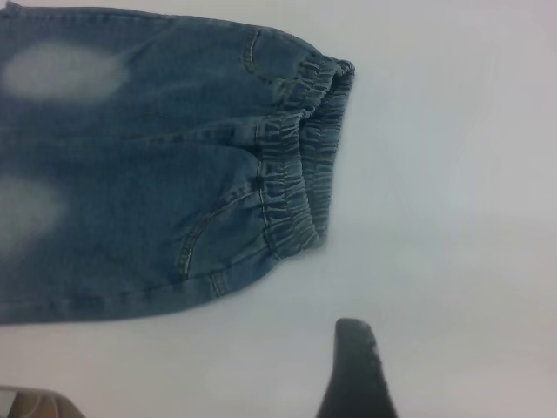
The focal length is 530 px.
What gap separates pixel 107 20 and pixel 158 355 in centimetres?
42.5

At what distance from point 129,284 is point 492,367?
299 millimetres

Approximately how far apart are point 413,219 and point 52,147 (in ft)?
1.216

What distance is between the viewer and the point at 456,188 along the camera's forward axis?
18.93 inches

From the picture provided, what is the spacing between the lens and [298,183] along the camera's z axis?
485mm

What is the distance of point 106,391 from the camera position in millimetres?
424

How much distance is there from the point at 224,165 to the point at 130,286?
5.56 inches

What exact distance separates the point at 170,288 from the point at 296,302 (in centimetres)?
10.8

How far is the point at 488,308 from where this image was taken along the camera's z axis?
1.389 ft

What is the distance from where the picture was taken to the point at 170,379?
1.390ft

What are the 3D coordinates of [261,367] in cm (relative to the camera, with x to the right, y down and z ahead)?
(-1.0, 12.2, 42.1)

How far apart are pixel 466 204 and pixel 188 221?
9.79 inches

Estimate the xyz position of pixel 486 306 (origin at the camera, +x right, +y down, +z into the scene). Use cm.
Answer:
(16.9, 7.4, 42.5)

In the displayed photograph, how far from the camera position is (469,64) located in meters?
0.552

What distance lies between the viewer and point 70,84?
0.601 metres

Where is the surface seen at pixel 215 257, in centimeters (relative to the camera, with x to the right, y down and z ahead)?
(-5.0, 3.8, 45.7)

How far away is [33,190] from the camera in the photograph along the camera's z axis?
53.0 cm

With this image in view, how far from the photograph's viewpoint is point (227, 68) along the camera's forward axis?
1.901 feet
